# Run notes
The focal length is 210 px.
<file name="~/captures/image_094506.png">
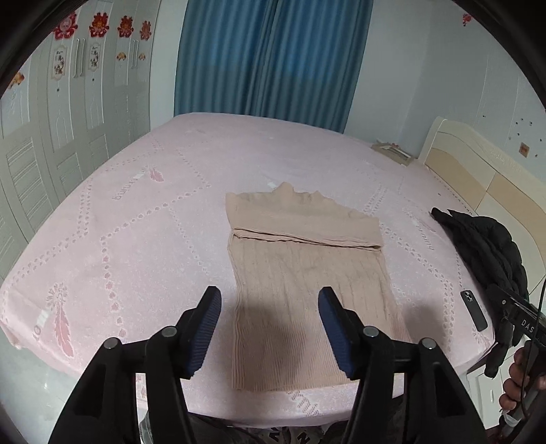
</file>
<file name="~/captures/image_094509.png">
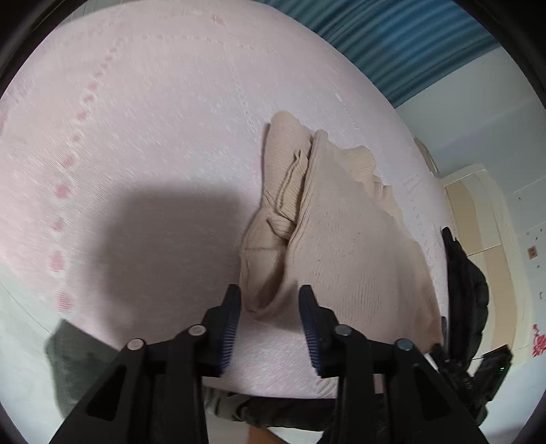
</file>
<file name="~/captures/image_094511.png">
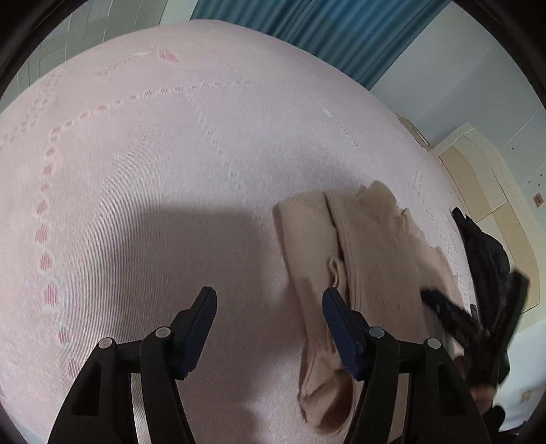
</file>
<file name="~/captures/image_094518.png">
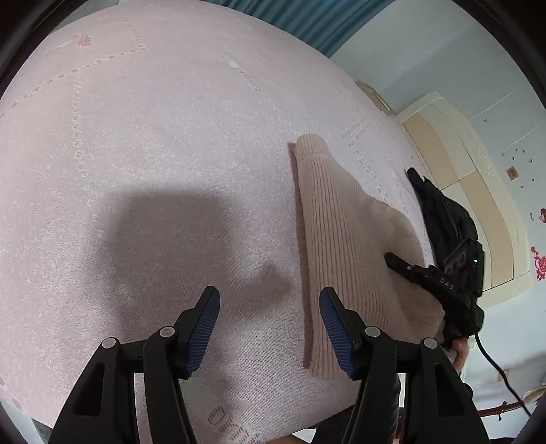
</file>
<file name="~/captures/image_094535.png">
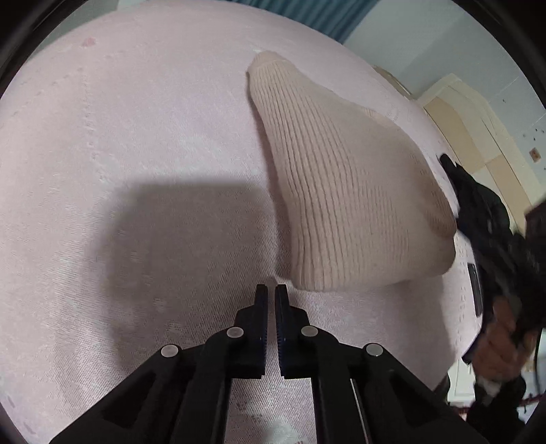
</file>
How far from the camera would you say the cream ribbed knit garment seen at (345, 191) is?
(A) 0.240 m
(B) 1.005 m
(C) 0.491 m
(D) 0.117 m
D
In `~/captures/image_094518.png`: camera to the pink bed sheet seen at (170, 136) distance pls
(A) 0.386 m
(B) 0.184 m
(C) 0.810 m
B
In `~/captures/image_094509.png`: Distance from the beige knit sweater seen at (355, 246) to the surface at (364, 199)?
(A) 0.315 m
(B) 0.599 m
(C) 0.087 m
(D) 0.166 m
C
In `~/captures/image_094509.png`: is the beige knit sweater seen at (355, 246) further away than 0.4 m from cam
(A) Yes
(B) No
B
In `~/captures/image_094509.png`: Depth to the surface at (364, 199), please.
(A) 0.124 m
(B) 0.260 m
B
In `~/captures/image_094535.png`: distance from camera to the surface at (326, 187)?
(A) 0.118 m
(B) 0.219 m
A
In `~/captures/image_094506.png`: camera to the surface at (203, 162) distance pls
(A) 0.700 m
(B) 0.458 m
A
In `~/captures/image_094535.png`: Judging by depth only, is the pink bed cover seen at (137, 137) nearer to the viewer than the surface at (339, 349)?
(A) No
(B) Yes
A
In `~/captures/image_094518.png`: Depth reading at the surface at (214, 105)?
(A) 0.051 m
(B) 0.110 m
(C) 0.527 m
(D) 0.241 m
D
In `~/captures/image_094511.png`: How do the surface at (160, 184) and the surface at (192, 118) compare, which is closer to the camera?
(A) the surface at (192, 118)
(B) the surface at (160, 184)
B
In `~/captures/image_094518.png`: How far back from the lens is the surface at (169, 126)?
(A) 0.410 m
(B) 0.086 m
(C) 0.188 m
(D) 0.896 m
C
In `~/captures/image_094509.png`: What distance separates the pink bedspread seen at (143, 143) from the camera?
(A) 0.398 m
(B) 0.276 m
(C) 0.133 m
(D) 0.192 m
C
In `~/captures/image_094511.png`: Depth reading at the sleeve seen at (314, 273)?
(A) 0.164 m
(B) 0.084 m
A
